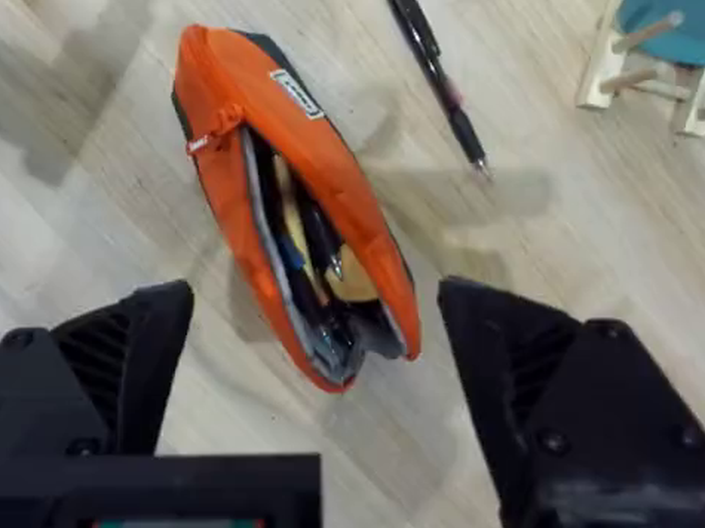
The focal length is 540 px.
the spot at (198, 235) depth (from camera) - 0.370 m
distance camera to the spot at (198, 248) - 0.372 m
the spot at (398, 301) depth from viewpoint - 0.288 m
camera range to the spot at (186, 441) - 0.393 m
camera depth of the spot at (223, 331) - 0.382 m
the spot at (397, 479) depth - 0.407 m
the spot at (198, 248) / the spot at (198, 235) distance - 0.009 m
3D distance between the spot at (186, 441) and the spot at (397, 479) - 0.158 m
